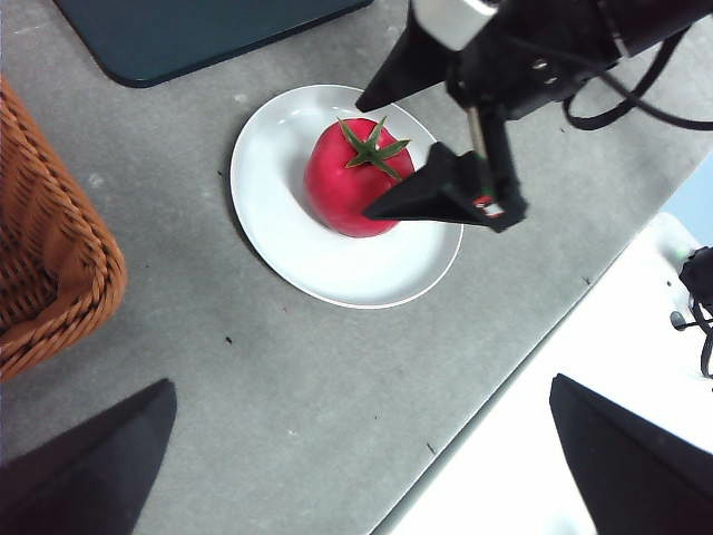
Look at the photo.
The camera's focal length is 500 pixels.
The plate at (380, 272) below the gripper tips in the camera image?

No

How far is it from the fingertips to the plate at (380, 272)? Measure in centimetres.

26.7cm

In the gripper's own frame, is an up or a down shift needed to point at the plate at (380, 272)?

Down

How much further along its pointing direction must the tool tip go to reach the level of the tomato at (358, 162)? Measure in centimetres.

23.3cm

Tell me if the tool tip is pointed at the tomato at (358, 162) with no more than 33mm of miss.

Yes

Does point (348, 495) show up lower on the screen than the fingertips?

Yes

